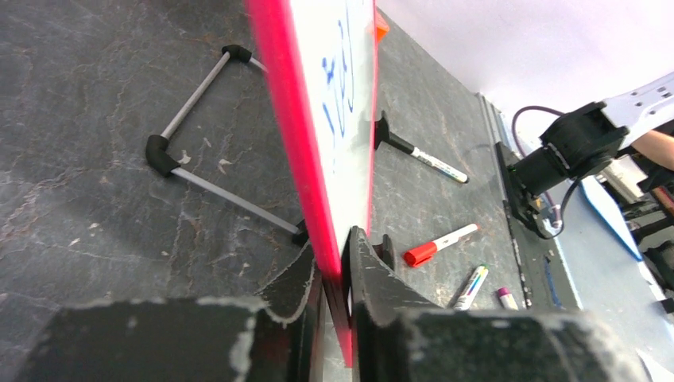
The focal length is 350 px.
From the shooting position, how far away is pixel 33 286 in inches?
5.25

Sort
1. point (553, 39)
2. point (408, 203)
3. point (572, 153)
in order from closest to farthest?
point (408, 203) < point (572, 153) < point (553, 39)

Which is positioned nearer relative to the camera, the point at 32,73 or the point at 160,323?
the point at 160,323

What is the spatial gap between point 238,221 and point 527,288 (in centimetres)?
33.7

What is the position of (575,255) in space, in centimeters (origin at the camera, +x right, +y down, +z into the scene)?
(37.9, 10.2, 55.8)

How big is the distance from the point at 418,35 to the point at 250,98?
1.841ft

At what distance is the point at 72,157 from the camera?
169mm

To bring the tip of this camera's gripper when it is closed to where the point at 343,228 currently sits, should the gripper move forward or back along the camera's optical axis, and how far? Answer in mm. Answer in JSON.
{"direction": "back", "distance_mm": 34}

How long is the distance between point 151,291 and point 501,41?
2.528 ft

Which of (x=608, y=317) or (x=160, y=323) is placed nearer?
(x=160, y=323)

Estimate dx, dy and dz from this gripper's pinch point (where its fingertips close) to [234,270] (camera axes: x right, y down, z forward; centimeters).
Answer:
(-5.7, 2.5, 3.9)

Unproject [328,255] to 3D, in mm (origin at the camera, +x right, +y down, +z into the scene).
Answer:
(-4, 17, 95)

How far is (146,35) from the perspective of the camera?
246mm

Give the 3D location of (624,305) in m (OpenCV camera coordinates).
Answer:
(0.466, 0.186, 0.564)

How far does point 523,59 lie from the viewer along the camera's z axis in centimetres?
71.5

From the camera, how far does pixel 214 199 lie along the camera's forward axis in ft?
0.673

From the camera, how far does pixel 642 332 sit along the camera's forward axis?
1.786ft

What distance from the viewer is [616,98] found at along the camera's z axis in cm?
45.8

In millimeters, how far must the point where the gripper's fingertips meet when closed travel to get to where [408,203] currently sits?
198

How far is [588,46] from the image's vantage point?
2.228 feet

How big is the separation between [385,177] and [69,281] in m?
0.254

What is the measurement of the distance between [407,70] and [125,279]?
0.515 meters

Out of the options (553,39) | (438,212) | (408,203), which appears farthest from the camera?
(553,39)

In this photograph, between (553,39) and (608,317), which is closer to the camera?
(608,317)

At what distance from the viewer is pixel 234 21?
0.325 metres

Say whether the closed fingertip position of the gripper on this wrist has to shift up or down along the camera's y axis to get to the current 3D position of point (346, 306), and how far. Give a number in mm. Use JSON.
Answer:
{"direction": "down", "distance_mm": 20}

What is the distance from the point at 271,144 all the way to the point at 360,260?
0.178m
